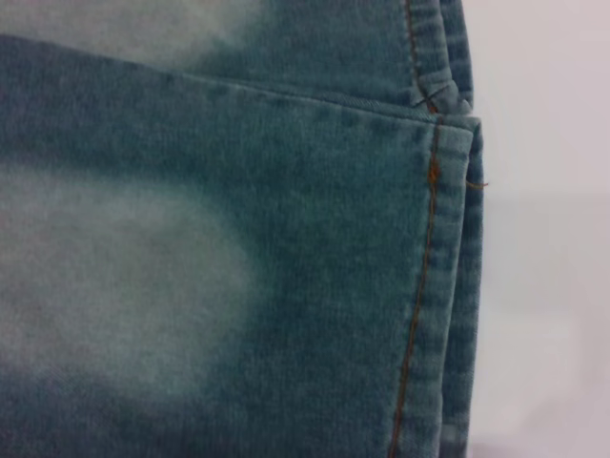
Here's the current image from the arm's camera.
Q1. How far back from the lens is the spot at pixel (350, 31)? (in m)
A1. 0.297 m

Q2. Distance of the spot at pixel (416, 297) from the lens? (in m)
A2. 0.248 m

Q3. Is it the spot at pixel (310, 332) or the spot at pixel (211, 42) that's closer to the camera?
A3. The spot at pixel (310, 332)

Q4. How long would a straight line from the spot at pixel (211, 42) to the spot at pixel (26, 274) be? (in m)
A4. 0.144 m

